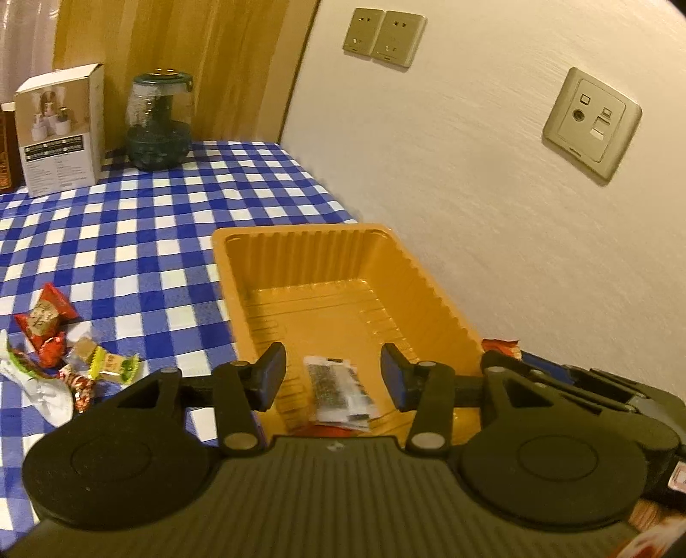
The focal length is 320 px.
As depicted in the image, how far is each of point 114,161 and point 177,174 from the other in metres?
0.14

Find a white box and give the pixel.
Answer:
[60,129]

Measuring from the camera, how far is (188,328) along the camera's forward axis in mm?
276

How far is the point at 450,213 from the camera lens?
36.4 centimetres

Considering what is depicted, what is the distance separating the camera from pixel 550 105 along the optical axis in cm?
23.0

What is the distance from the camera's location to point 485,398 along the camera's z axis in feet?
0.27

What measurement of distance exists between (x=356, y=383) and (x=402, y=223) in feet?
0.85

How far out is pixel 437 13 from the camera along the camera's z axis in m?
0.30

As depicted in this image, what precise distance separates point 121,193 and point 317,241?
31.8 cm

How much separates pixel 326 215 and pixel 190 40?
1.371 feet

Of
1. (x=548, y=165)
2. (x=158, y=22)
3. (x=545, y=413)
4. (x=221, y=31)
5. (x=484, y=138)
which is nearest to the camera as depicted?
(x=545, y=413)

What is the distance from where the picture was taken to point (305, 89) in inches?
22.57

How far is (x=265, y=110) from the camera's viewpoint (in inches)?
24.14

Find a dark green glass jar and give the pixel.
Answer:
[160, 122]

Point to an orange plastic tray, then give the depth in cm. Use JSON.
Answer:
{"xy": [446, 318], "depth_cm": 30.0}

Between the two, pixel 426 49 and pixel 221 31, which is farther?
pixel 221 31

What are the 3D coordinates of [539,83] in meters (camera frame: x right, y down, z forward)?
(0.209, -0.190, 0.233)

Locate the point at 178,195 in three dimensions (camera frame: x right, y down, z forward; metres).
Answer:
(-0.230, -0.112, 0.429)

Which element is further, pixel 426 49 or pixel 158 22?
pixel 158 22

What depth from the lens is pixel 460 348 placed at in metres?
0.28
